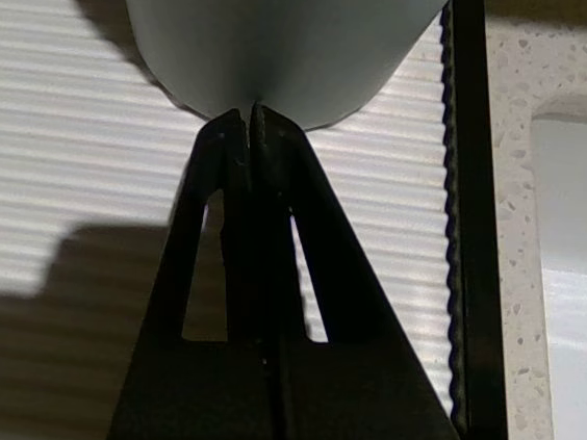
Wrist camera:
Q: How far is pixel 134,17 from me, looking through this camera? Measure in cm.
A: Roughly 12.1 centimetres.
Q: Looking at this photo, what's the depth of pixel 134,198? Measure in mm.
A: Close to 129 millimetres.
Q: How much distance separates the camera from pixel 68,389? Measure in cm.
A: The depth is 11.6 centimetres.
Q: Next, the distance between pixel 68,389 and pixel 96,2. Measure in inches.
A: The distance is about 3.3 inches.
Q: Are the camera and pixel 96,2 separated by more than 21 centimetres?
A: No
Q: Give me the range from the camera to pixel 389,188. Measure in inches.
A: Pixel 389,188 sits about 5.5 inches away.
